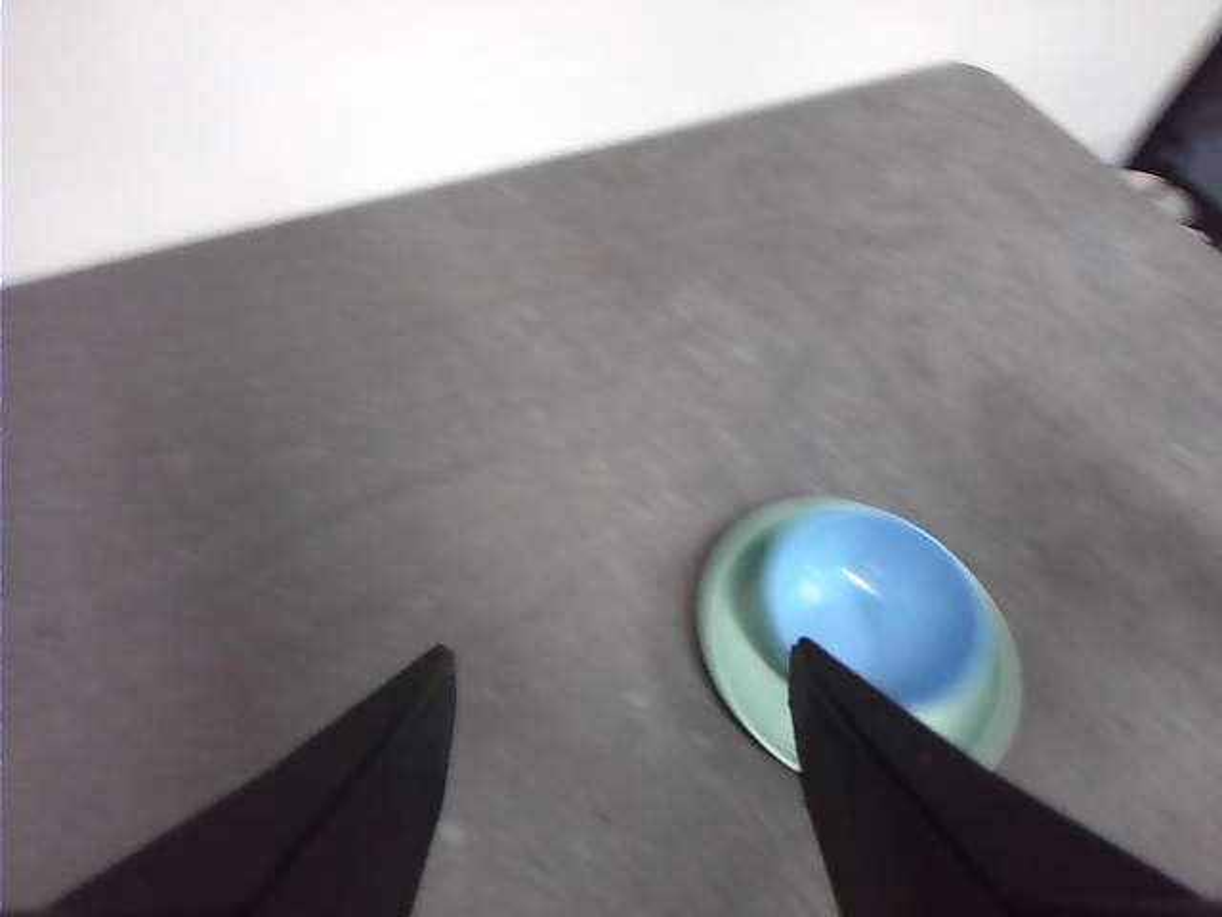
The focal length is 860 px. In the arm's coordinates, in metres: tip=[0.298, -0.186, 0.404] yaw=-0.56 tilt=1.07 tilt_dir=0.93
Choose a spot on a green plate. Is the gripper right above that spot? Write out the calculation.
Green plate: pixel (753, 688)
Spot straight below the gripper: below the image
Error right in the image ≈ 0.128 m
Error up in the image ≈ 0.180 m
Image right, in the arm's axes = (cos(yaw), sin(yaw)) = (cos(-0.56), sin(-0.56)) = (0.847, -0.531)
Image up, in the arm's axes = (-sin(yaw), cos(yaw)) = (0.531, 0.847)
Move = error right * image right + error up * image up = 0.128 * (0.847, -0.531) + 0.180 * (0.531, 0.847) = (0.204, 0.084) m
New position = tip + move = (0.298, -0.186) + (0.204, 0.084) = (0.502, -0.102) m
Distance to move = sqrt(0.204^2 + 0.084^2) = 0.221 m
Lined up (within 0.02 m)? 0.221 >= 0.02, so no
